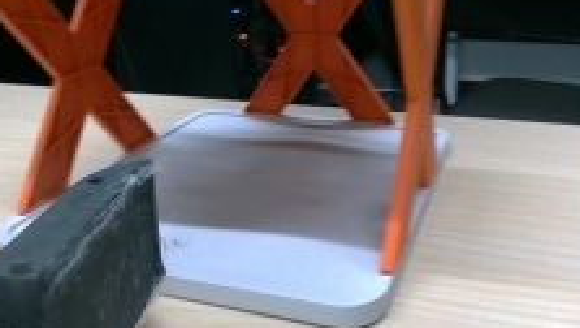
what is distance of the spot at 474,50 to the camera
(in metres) approximately 1.989 metres
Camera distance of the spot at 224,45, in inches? approximately 73.7 inches
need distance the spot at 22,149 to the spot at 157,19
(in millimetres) approximately 1501 millimetres
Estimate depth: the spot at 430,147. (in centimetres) approximately 34.8 centimetres
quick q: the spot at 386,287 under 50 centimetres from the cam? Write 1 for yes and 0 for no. 1
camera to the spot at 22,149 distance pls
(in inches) approximately 20.0 inches
